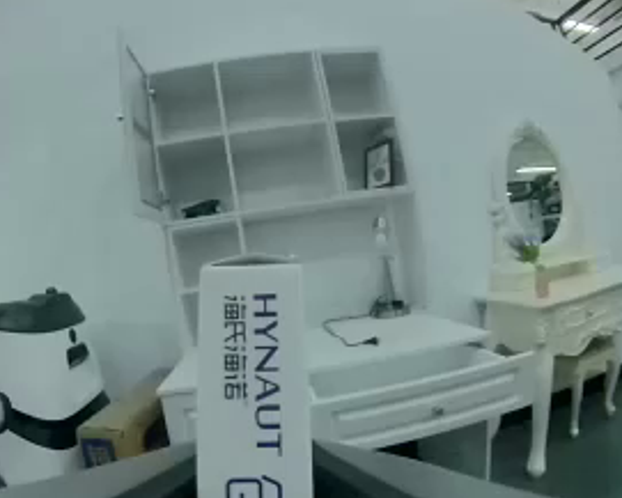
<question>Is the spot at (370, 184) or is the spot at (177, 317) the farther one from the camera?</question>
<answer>The spot at (370, 184) lies farther out.</answer>
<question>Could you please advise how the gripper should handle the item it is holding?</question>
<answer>Grip the box gently, without crushing it.</answer>
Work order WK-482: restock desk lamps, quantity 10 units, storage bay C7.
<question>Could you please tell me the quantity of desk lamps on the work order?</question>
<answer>10 units</answer>
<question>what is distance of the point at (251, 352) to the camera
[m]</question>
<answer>Somewhere near 0.08m.</answer>
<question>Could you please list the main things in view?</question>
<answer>White box, desk with shelves, lamp, picture frame, vanity table, oval mirror, stool, cardboard box, white-and-black machine.</answer>
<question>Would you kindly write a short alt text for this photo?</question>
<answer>A gripper holds a white HYNAUT box in front of a white desk with shelves and an open drawer.</answer>
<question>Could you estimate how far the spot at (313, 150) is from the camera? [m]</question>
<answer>Estimated at 1.54m.</answer>
